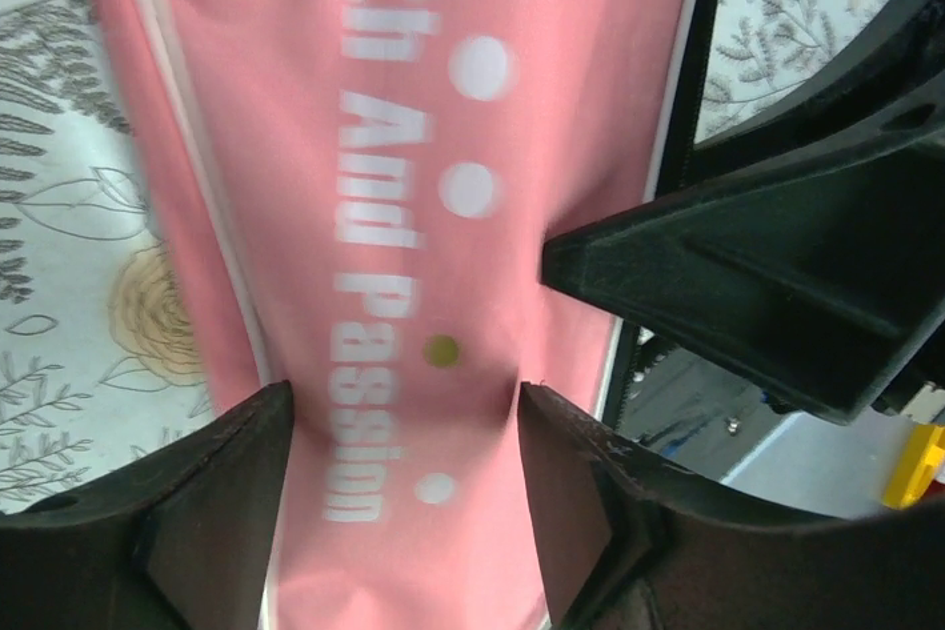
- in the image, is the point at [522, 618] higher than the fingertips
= no
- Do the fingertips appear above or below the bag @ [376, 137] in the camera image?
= below
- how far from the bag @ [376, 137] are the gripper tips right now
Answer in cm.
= 6.5
